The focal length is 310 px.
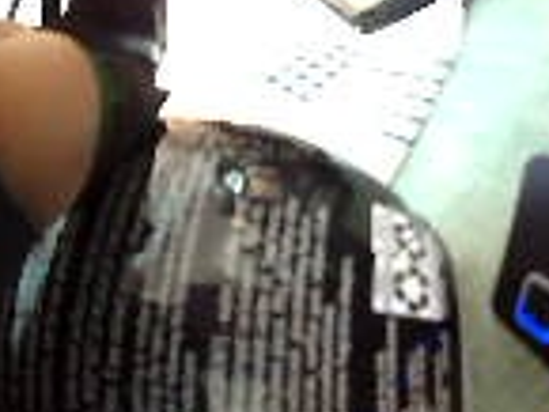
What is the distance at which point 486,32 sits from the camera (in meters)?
0.098

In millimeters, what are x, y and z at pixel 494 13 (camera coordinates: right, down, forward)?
(87, -91, 97)

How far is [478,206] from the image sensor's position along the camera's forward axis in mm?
79

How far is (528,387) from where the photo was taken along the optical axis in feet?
0.157

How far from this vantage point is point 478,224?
7.7 cm

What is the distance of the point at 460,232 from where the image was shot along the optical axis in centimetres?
8.3

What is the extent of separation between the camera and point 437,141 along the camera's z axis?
4.13 inches

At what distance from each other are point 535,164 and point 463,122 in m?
0.059

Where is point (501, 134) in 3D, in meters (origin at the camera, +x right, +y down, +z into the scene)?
(0.069, -0.025, 0.078)

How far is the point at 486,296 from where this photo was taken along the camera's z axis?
6.8 centimetres

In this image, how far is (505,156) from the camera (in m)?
0.074

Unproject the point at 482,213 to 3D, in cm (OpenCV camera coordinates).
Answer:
(6.1, 0.2, 7.7)

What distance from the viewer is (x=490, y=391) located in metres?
0.057
